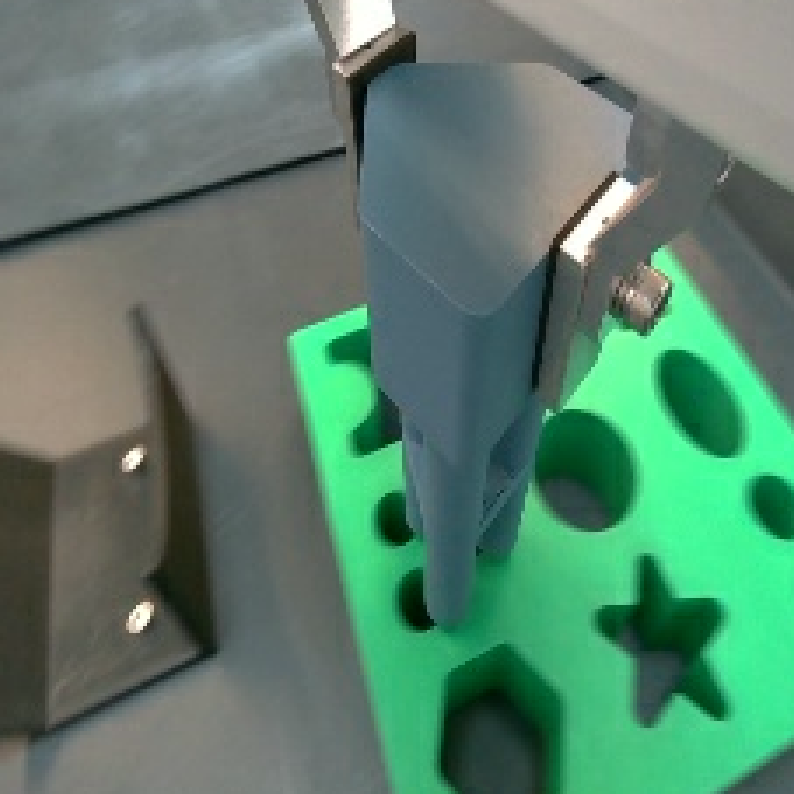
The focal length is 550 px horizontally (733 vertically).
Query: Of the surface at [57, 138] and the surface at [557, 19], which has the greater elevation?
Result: The surface at [557, 19]
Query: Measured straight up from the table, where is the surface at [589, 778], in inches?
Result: Approx. 2.0 inches
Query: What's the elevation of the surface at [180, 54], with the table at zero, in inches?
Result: Approx. 2.5 inches
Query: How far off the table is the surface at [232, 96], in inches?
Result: Approx. 1.5 inches
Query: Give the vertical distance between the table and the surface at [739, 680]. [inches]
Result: Approx. 2.0 inches
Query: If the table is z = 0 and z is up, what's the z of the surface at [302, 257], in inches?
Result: Approx. 0.0 inches
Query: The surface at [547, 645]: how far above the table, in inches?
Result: Approx. 2.0 inches
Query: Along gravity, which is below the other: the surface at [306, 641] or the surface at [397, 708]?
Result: The surface at [306, 641]
